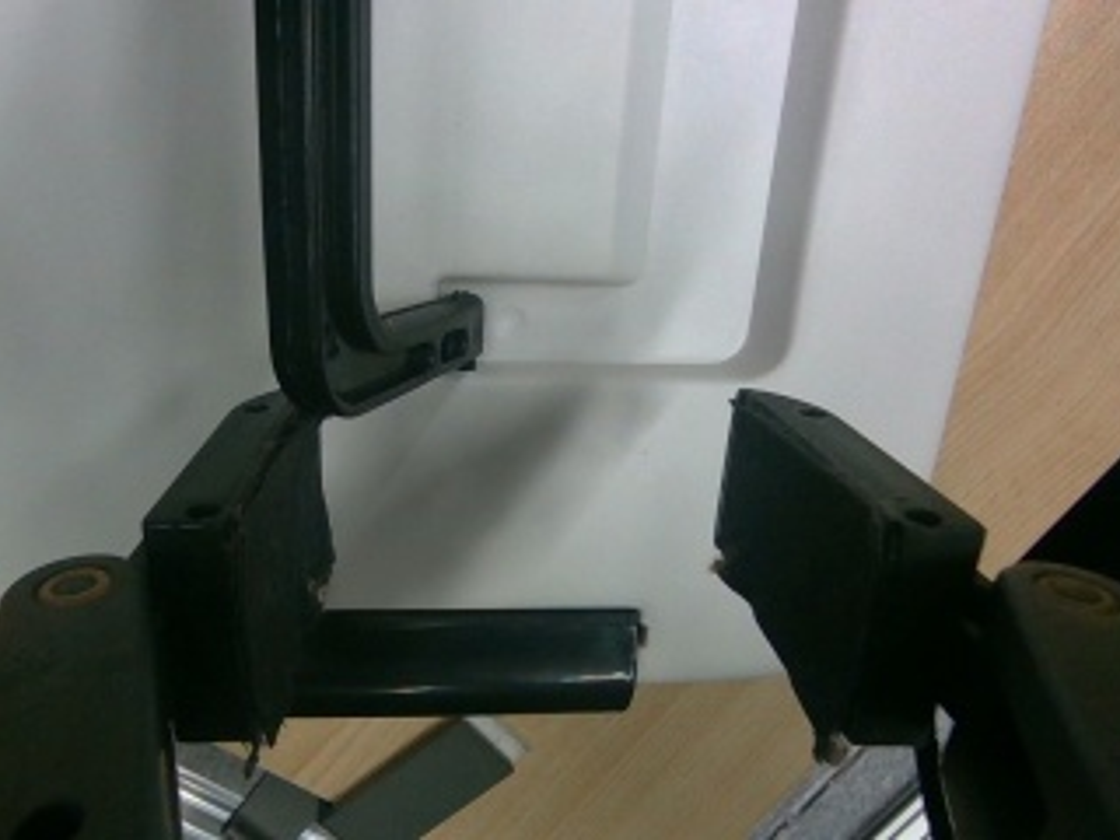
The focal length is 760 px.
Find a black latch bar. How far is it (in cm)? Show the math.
Position in the image: (484, 663)
Endpoints: (469, 610), (469, 712)
Size in pixels = 712 - 610 = 102 px
Physical size: about 1.8 cm
Depth = focal length * physical size / size in pixels = 760 * 1.8 / 102 = 13.4 cm
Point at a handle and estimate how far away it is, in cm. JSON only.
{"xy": [309, 211], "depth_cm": 6.5}
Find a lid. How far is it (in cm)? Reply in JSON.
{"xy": [82, 264], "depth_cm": 11.8}
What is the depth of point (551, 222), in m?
0.12
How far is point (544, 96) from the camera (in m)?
0.12
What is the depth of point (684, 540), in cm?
13.9
